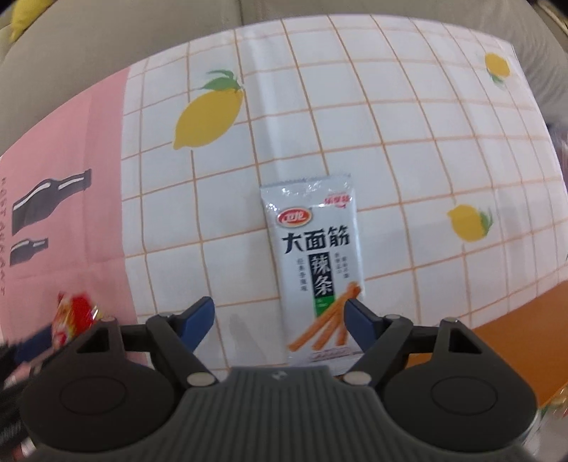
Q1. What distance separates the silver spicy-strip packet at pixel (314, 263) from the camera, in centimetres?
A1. Around 17.1 centimetres.

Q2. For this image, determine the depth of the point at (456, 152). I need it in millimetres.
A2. 180 millimetres from the camera.

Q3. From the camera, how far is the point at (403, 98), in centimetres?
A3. Looks like 18.7 centimetres.

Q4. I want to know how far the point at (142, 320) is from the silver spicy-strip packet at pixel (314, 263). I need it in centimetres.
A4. Around 14.2 centimetres.

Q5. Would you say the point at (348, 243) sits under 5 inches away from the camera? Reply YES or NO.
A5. NO

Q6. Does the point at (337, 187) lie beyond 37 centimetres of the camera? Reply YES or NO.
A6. NO

